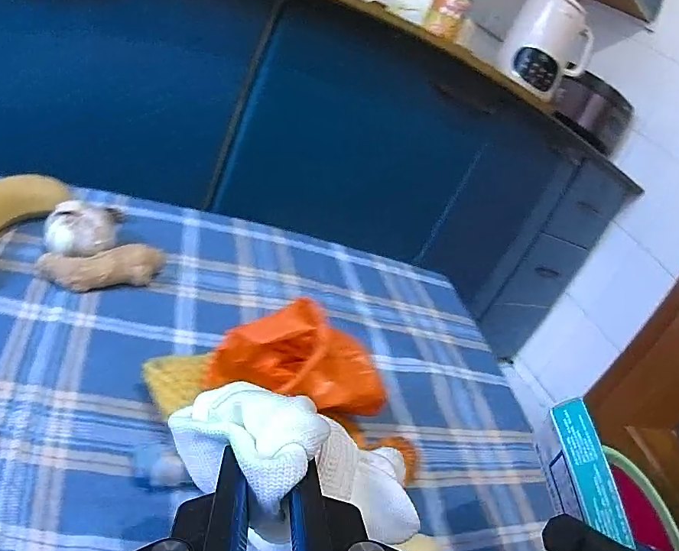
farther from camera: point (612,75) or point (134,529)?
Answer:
point (612,75)
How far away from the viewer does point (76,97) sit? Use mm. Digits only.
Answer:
470
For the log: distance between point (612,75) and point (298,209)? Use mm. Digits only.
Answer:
1287
